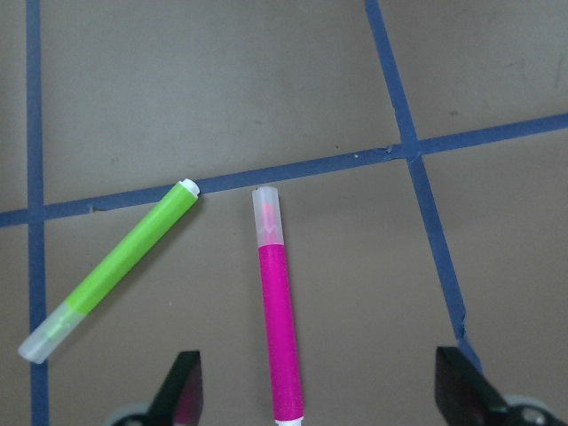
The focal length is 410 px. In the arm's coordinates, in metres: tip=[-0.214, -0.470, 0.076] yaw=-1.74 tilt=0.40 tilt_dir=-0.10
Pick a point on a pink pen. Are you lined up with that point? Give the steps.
Pink pen: pixel (287, 398)
Where the gripper would land: (312, 354)
Offset right in the image ~ -0.014 m
Offset up in the image ~ -0.022 m
Image right, in the arm's axes = (cos(yaw), sin(yaw)) = (cos(-1.74), sin(-1.74)) = (-0.168, -0.986)
Image up, in the arm's axes = (-sin(yaw), cos(yaw)) = (0.986, -0.168)
Move = offset right * image right + offset up * image up = -0.014 * (-0.168, -0.986) + (-0.022) * (0.986, -0.168) = (-0.019, 0.018) m
New position = tip + move = (-0.214, -0.470) + (-0.019, 0.018) = (-0.233, -0.452) m
Length of the move = sqrt((-0.019)**2 + 0.018**2) = 0.026 m
Lined up (within 0.02 m)? 0.026 >= 0.02, so no
